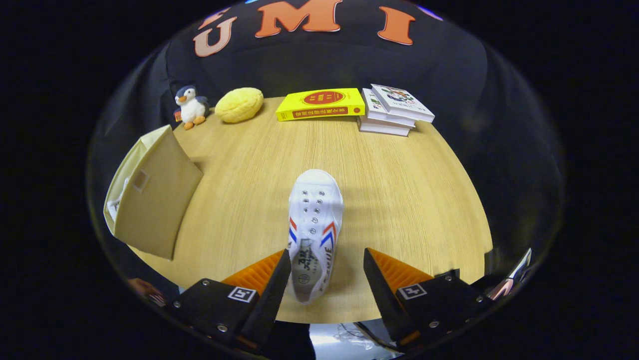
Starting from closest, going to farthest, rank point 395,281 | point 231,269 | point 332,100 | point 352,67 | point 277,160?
point 395,281 < point 231,269 < point 277,160 < point 332,100 < point 352,67

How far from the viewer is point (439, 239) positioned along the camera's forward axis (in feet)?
0.777

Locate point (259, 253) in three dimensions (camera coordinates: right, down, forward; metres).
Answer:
(-0.106, 0.123, 0.229)

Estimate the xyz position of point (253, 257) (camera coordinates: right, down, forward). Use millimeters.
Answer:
(-116, 132, 223)

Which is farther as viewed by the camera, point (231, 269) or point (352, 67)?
point (352, 67)

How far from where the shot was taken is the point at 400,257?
0.225 metres

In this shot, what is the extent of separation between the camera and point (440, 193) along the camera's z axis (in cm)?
29.4

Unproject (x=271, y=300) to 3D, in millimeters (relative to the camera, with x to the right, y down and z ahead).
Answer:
(-34, 83, 75)

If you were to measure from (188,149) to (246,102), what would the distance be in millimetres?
262

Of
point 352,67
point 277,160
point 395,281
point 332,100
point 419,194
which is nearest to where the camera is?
point 395,281

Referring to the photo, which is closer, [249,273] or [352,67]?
[249,273]

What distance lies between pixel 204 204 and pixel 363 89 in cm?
62.5

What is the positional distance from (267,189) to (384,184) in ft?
0.748

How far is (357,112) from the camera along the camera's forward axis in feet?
1.293

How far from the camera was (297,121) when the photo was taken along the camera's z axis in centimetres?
43.5

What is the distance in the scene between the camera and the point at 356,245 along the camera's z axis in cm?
24.1

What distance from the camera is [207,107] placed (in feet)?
1.577

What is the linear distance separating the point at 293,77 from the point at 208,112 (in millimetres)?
412

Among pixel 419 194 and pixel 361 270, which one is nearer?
pixel 361 270

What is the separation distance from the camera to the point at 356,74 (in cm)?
50.4

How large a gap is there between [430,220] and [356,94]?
0.446 metres

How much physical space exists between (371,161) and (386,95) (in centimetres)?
27.0

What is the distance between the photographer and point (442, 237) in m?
0.238
